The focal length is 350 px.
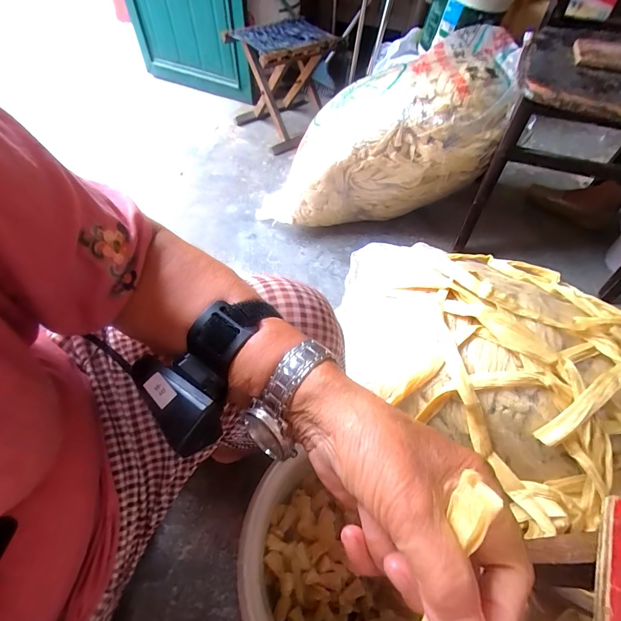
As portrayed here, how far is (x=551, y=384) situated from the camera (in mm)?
457

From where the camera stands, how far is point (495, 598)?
14.8cm

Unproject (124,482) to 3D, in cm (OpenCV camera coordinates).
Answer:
(-14.8, 13.7, 28.1)

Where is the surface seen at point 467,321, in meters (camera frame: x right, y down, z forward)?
(0.235, 0.016, 0.529)

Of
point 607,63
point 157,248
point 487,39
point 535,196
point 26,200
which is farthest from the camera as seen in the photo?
point 535,196

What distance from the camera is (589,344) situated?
509mm

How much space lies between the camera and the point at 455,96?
0.744 metres

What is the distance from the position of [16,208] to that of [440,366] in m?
0.497

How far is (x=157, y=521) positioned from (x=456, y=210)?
106.2 cm

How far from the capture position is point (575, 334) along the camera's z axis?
1.690 feet

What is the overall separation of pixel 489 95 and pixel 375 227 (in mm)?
388

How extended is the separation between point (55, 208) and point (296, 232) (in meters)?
0.833

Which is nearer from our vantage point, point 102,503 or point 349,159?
point 102,503

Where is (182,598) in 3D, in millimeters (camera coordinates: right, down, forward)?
(-190, 426, 522)

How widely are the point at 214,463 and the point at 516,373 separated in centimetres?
50.2

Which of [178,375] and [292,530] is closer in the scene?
[178,375]

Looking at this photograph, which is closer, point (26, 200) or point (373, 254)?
point (26, 200)

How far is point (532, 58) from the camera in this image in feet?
2.433

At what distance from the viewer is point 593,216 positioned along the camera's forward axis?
1.070m

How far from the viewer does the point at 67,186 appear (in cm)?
19.2

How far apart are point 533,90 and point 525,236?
20.19 inches

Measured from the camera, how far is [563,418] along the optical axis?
1.448 ft

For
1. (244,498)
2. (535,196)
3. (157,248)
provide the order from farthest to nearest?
(535,196), (244,498), (157,248)
